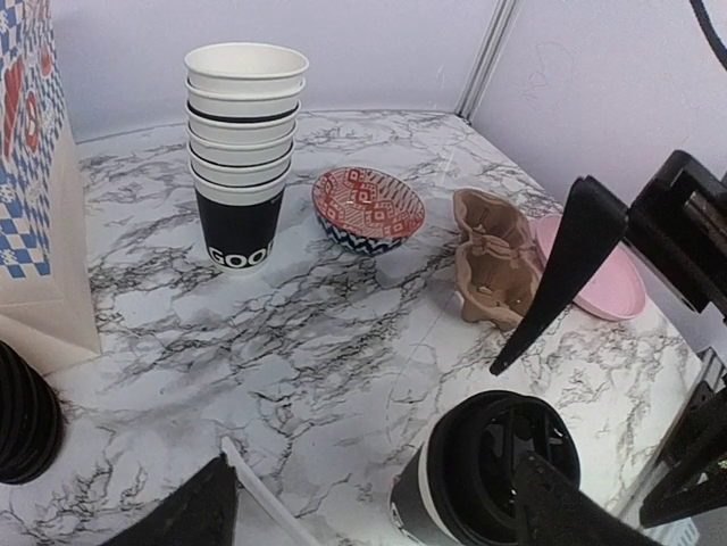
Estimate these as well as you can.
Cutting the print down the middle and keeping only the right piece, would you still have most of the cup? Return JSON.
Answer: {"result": "no"}
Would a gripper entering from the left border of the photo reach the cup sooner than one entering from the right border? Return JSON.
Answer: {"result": "yes"}
